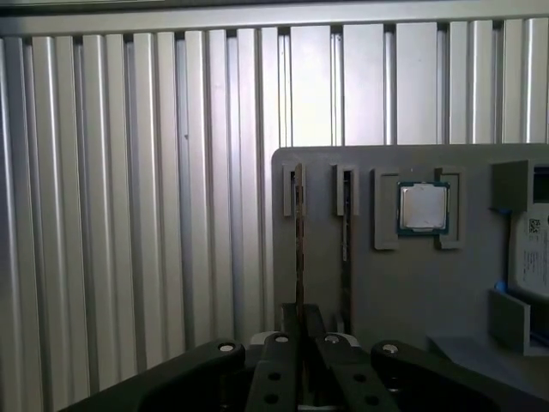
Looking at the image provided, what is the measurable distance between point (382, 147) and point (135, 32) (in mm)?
206

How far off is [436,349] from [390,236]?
0.089 m

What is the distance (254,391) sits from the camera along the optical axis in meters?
0.083

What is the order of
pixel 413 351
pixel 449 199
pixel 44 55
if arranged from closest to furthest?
pixel 413 351 < pixel 449 199 < pixel 44 55

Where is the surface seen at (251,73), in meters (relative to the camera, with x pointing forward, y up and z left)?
(0.254, 0.103, 0.017)

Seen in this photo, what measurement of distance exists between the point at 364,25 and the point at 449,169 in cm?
12.3

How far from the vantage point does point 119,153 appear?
261 millimetres

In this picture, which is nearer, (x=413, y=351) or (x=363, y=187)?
(x=413, y=351)

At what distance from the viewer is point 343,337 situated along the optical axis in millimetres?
120

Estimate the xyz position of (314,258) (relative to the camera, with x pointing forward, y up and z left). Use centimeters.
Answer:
(25.2, -3.6, -2.9)

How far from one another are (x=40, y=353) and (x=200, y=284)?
0.143 metres

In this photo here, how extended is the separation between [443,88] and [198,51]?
0.609 feet

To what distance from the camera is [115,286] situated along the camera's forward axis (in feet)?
0.874

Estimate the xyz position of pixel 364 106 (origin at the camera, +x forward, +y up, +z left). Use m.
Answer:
(0.252, 0.077, -0.067)

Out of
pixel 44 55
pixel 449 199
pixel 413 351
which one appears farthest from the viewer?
pixel 44 55

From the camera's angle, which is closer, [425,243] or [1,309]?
[425,243]

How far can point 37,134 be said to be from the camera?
262 millimetres

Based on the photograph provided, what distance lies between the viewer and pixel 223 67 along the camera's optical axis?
25.5 cm

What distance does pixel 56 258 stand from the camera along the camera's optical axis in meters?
0.266

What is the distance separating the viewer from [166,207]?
0.261 metres

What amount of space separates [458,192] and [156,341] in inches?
9.94

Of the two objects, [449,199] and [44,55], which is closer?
[449,199]

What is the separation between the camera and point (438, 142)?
9.84 inches
